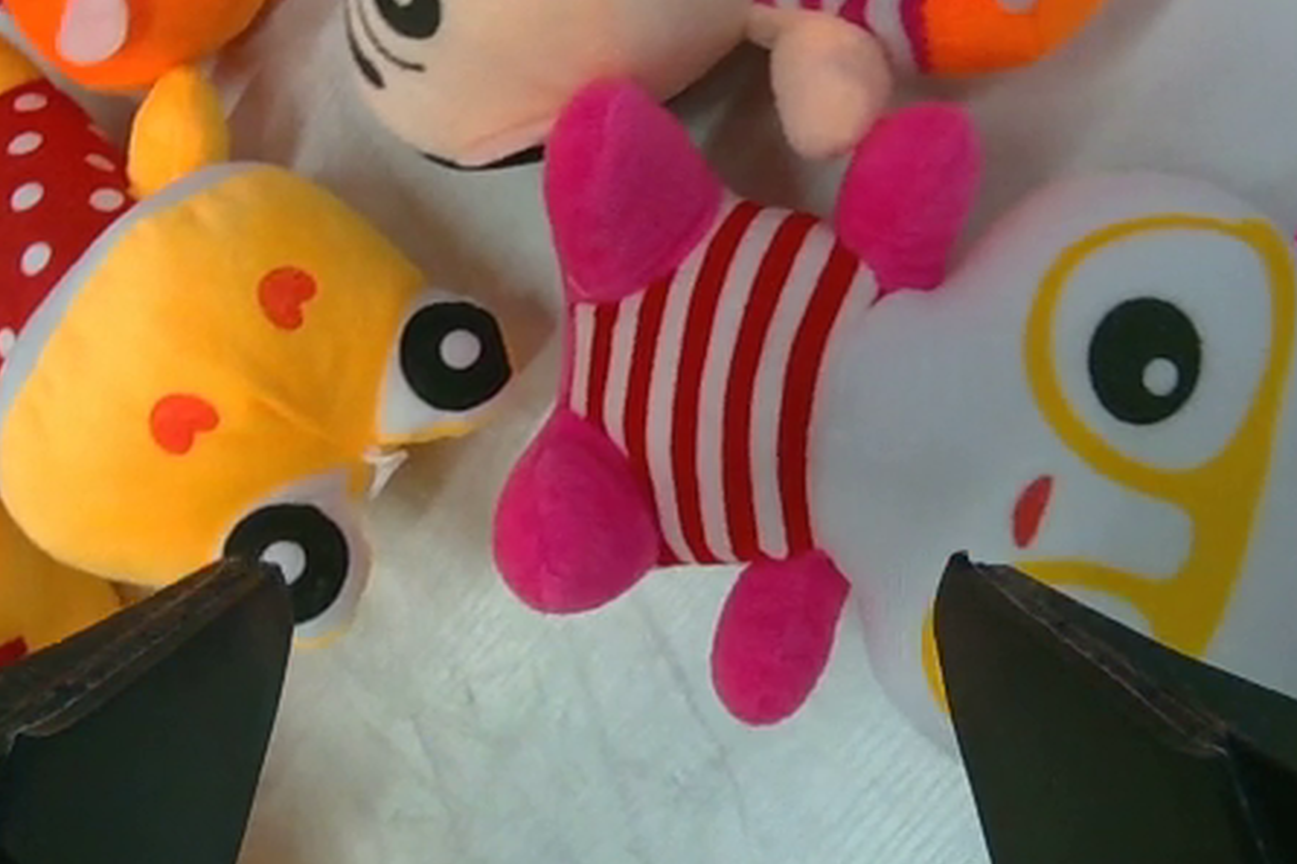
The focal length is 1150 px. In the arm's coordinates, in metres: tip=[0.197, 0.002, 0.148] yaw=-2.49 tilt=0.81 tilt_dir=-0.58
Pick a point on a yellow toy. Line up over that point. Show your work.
Yellow toy: at (196, 347)
Spot straight below the gripper: (742, 475)
Gap right in the image ~ -0.121 m
Gap up in the image ~ 0.024 m
Image right, in the arm's axes = (cos(yaw), sin(yaw)) = (cos(-2.49), sin(-2.49)) = (-0.795, -0.606)
Image up, in the arm's axes = (-sin(yaw), cos(yaw)) = (0.606, -0.795)
Move = gap right * image right + gap up * image up = -0.121 * (-0.795, -0.606) + 0.024 * (0.606, -0.795) = (0.111, 0.054) m
Goal = tip + move = (0.197, 0.002) + (0.111, 0.054) = (0.308, 0.056) m
Length of the move = sqrt(0.111**2 + 0.054**2) = 0.123 m
Lined up before moving (within 0.02 m)? 0.123 >= 0.02, so no
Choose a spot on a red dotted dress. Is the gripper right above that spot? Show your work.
Red dotted dress: at (15, 193)
Spot straight below the gripper: (742, 475)
Gap right in the image ~ -0.197 m
Gap up in the image ~ 0.063 m
Image right, in the arm's axes = (cos(yaw), sin(yaw)) = (cos(-2.49), sin(-2.49)) = (-0.795, -0.606)
Image up, in the arm's axes = (-sin(yaw), cos(yaw)) = (0.606, -0.795)
Move = gap right * image right + gap up * image up = -0.197 * (-0.795, -0.606) + 0.063 * (0.606, -0.795) = (0.195, 0.069) m
Goal = tip + move = (0.197, 0.002) + (0.195, 0.069) = (0.392, 0.071) m
Length of the move = sqrt(0.195**2 + 0.069**2) = 0.207 m
Lined up (within 0.02 m)? 0.207 >= 0.02, so no
